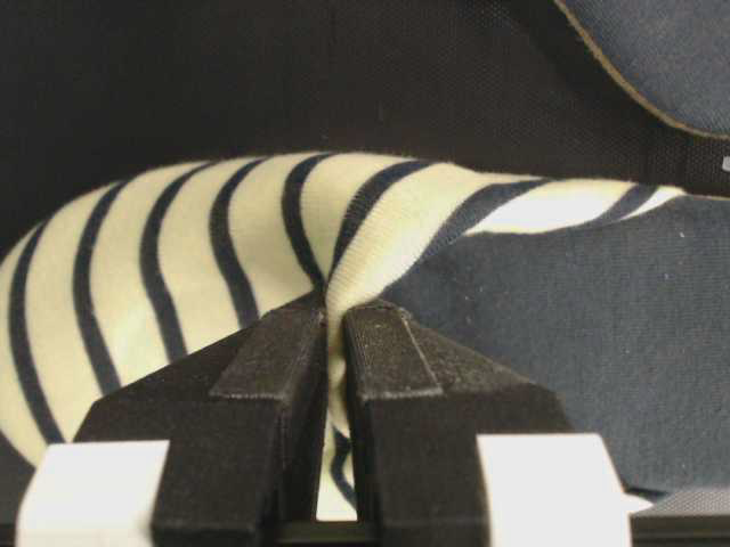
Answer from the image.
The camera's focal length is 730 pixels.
Q: Give the depth of point x=575, y=82 relative to the camera.
1) 8 inches
2) 3 inches
A: 1)
Q: Any idea how far point x=663, y=86 is from point x=330, y=49?
1) 6 inches
2) 3 inches
3) 10 inches
4) 2 inches
A: 2)
Q: How far does point x=397, y=56 lie from the point of view of this shot?
1) 30 inches
2) 15 inches
3) 4 inches
4) 8 inches
A: 4)
Q: How far is point x=330, y=49 from me, looking through this camera?
1) 8 inches
2) 14 inches
3) 25 inches
A: 1)
Q: Measure the straight-line distance from point x=145, y=119 to point x=314, y=121.
1) 3 inches
2) 2 inches
A: 2)
